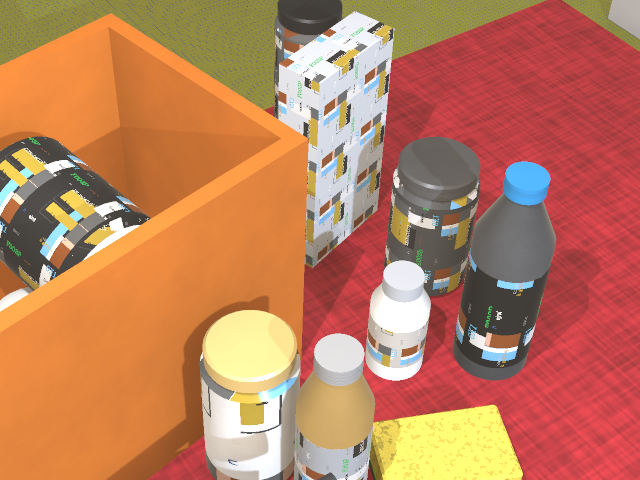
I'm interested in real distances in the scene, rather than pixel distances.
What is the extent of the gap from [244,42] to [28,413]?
1963 mm

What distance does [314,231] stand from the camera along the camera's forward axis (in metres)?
0.89

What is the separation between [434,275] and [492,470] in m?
0.19

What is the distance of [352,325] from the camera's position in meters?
0.88

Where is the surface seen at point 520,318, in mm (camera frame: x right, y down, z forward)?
(146, 57, 794)

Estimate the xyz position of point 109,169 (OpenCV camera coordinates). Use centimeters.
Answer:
(-16.6, -5.5, 85.9)

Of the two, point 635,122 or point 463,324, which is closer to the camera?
point 463,324

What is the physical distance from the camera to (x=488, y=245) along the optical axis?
0.76 m

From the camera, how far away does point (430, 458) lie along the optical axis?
2.457 ft

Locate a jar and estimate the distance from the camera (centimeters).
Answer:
(250,396), 68.4 centimeters

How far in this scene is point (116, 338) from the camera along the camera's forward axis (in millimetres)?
653

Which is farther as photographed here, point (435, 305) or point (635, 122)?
point (635, 122)

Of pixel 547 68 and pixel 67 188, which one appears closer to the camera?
pixel 67 188

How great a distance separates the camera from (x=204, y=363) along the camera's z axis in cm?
69.3

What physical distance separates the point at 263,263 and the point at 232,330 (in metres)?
0.06

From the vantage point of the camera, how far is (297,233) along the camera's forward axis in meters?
0.75

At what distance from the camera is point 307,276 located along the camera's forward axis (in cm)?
91.4

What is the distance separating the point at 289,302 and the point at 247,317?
0.275ft
